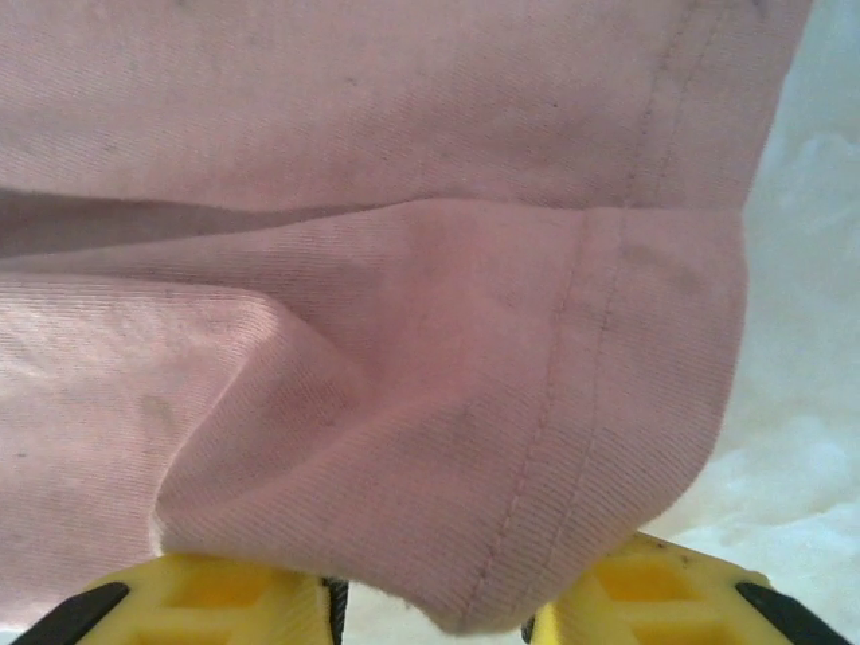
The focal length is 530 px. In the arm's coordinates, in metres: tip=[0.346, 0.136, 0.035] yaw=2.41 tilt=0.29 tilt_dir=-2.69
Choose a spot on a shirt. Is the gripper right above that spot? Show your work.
Shirt: at (538, 511)
Spot straight below the gripper: (420, 465)
Error right in the picture ≈ 0.009 m
Error up in the picture ≈ 0.019 m, ignoring height (the point only appears below the landing spot because of the viewpoint)
Picture right, in the arm's axes = (cos(yaw), sin(yaw)) = (cos(2.41), sin(2.41)) = (-0.744, 0.668)
Picture up, in the arm's axes = (-sin(yaw), cos(yaw)) = (-0.668, -0.744)
Move = error right × picture right + error up × picture up = 0.009 × (-0.744, 0.668) + 0.019 × (-0.668, -0.744) = (-0.019, -0.008) m
Target = tip + move = (0.346, 0.136) + (-0.019, -0.008) = (0.327, 0.128) m
Length of the move = √((-0.019)² + (-0.008)²) = 0.021 m
Lined up (within 0.02 m)? 0.021 ≥ 0.02, so no
